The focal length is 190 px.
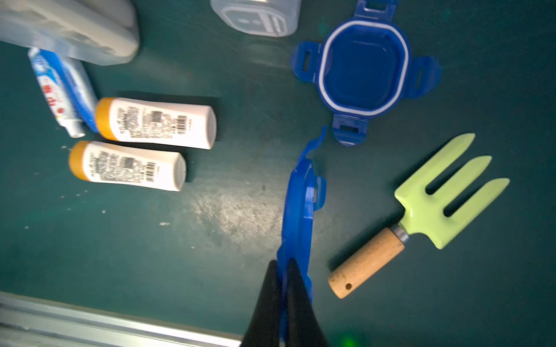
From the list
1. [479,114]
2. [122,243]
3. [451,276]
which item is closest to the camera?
[479,114]

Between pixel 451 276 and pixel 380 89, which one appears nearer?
pixel 380 89

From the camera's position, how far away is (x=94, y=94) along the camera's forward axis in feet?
0.68

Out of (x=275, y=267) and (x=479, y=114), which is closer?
(x=275, y=267)

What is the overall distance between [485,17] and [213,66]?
0.840ft

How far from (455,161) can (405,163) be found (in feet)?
0.15

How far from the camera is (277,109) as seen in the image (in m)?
0.20

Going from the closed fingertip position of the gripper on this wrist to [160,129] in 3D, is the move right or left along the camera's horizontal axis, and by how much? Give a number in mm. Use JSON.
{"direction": "left", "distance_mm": 114}

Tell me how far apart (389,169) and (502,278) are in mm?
162

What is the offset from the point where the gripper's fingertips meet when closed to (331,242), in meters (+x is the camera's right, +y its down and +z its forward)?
(0.058, 0.031, 0.118)

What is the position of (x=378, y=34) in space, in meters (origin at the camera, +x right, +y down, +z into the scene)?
(0.093, -0.110, 0.181)

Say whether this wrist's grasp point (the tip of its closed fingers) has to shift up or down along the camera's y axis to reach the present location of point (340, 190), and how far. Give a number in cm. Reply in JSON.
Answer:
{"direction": "up", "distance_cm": 2.4}

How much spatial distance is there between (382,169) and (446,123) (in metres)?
0.07

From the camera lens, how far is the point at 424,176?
0.629 ft

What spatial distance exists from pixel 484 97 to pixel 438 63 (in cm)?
5.5

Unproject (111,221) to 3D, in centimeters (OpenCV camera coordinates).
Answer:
(-20.1, 6.6, 23.5)

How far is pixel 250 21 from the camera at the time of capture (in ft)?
0.56

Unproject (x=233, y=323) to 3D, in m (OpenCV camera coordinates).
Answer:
(-0.054, 0.184, 0.238)

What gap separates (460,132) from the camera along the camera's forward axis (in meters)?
0.19

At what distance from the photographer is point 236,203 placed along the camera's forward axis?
21.7cm

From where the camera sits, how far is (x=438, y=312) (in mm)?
214

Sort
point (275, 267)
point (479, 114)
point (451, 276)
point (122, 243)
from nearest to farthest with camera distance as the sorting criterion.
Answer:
1. point (275, 267)
2. point (479, 114)
3. point (451, 276)
4. point (122, 243)

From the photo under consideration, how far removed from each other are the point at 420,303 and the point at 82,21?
0.40m

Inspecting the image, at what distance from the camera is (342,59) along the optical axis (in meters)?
0.19

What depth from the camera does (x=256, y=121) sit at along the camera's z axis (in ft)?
0.67

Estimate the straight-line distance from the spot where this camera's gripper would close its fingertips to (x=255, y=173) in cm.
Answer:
12.5
